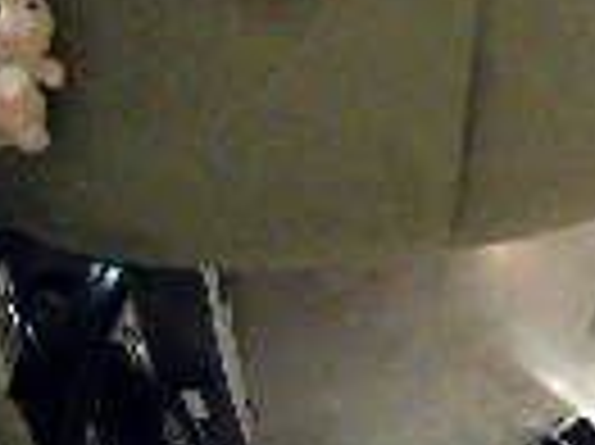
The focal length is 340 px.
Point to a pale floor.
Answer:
[415,397]

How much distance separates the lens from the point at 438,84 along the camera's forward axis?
333 mm

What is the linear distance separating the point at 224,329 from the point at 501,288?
87.3 centimetres

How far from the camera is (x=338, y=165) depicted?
14.48 inches

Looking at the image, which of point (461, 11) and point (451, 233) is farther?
point (451, 233)

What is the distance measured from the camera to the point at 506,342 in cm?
123.0

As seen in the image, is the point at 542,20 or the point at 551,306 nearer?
the point at 542,20

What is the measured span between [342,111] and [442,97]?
116 mm

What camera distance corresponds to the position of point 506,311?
45.20 inches

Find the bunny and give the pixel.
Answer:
[15,43]

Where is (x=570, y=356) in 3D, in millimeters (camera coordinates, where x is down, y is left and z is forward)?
(808, -1190, 1402)

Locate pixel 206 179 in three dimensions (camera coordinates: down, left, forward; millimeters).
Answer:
(-38, 91, 365)

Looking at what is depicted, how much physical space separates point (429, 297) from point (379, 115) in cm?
84.7

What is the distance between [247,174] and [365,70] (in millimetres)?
160

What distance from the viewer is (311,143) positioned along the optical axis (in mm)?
354

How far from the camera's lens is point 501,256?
3.397 feet

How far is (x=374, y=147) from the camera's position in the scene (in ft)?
1.187

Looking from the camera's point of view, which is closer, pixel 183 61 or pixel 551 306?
pixel 183 61

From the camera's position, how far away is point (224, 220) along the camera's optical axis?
1.268ft
